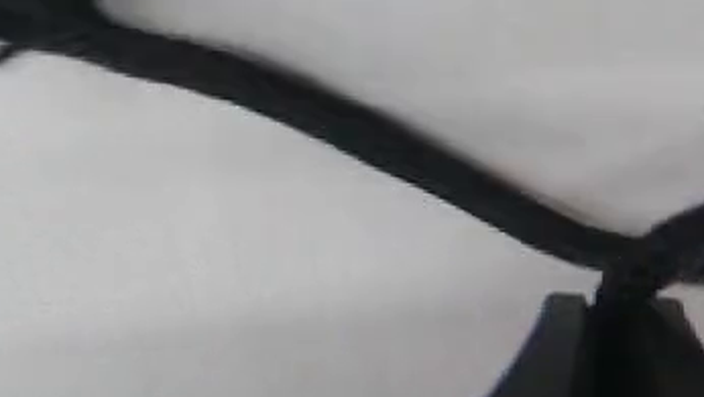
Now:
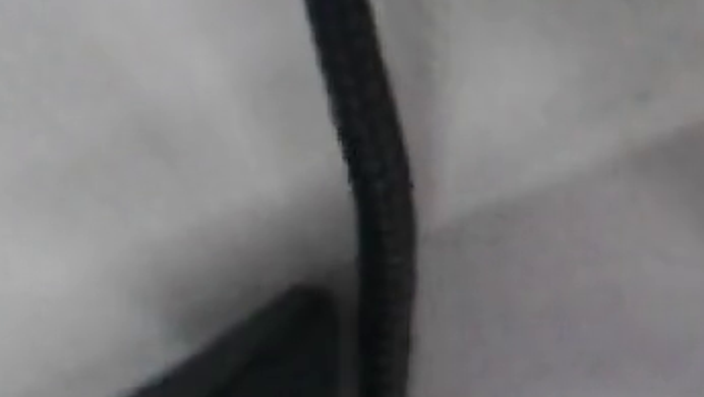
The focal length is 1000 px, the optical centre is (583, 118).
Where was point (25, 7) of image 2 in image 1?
out of view
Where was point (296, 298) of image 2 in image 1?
on the gripper
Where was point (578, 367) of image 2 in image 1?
out of view
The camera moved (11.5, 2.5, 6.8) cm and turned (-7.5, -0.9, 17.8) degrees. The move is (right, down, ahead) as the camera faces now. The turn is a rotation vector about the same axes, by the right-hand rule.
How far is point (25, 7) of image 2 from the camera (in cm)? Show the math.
In image 1: out of view, so can't triangulate
Estimated depth ≈ 10.3 cm
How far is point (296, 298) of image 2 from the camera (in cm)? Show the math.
In image 1: it moves with the camera, so can't triangulate
Estimated depth ≈ 11.2 cm
